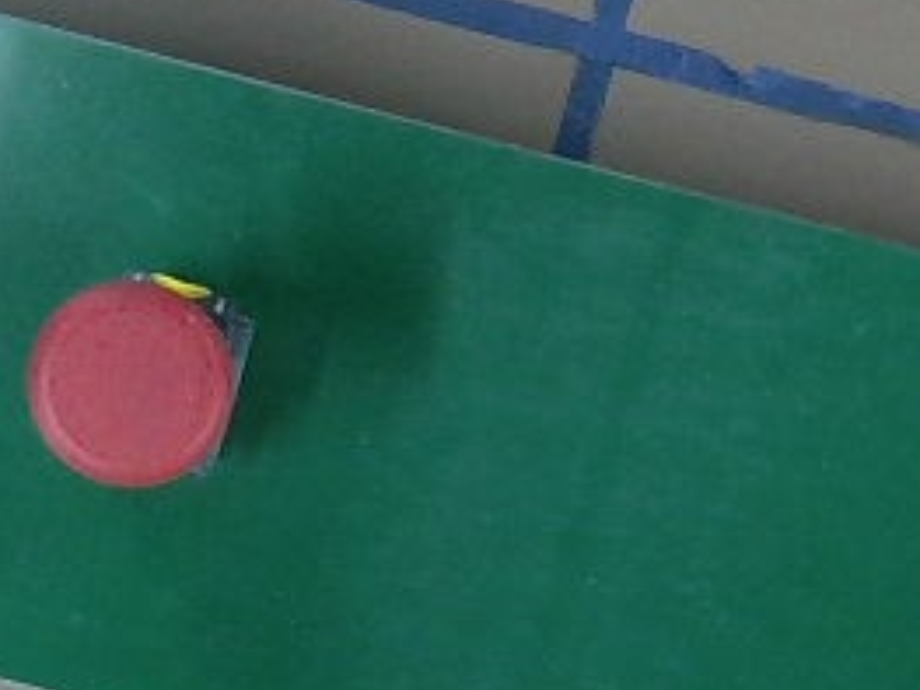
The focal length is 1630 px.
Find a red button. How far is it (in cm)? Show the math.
Pixel: (131, 380)
Edge pixels: (131, 278), (131, 485)
Size in pixels = 485 - 278 = 207 px
Real size ≈ 3.9 cm
Depth = focal length · real size / size in pixels = 1630 · 3.9 / 207 = 30.7 cm
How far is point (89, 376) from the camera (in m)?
0.31
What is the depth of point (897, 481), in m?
0.38
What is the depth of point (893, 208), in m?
0.44
